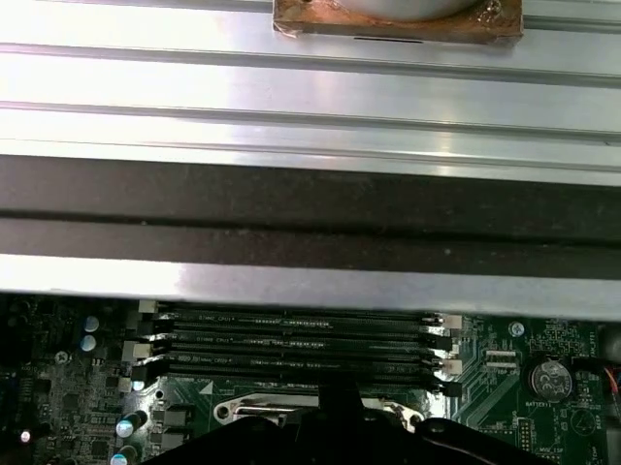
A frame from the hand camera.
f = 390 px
Compute the depth of the spot at pixel 483,157 in camera coordinates. Round it.
9 in
How far from the camera would you say the spot at pixel 439,341 is? Round it.
7 in
Does the spot at pixel 419,130 fall at a range of less than 20 in from the camera? (Y/N)
Y
Less than 14 in between the lens and the spot at pixel 113,325? (Y/N)
Y
From the camera's point of view, is the spot at pixel 523,431 or the spot at pixel 180,148 farther away?
the spot at pixel 180,148
